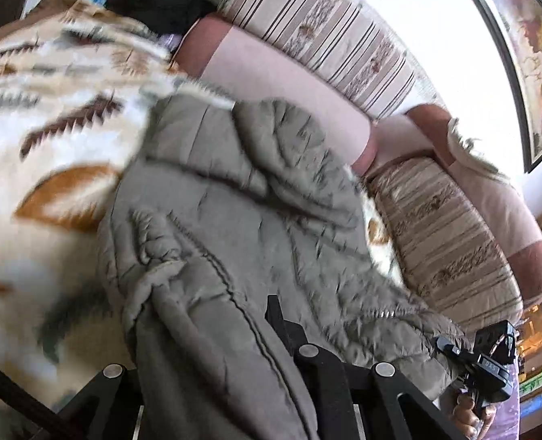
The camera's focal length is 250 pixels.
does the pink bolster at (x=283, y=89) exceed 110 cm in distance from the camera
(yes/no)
No.
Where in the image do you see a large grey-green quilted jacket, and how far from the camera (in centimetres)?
(x=234, y=219), 31.5 cm
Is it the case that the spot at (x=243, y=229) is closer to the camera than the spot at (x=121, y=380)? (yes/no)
No.
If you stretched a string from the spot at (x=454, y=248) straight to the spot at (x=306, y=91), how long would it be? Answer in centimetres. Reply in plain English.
It's about 67.1 cm.
